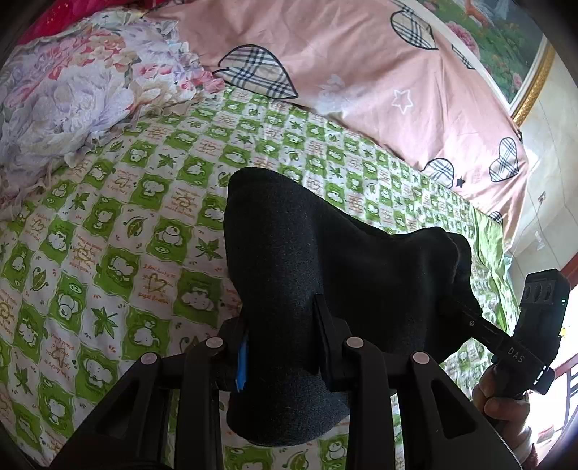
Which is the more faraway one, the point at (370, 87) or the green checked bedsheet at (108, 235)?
point at (370, 87)
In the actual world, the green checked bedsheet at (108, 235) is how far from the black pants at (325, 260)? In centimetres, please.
19.3
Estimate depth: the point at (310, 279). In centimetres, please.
11.4
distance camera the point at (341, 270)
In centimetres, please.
13.5
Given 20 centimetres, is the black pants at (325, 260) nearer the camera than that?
Yes
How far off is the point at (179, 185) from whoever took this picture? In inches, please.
8.8
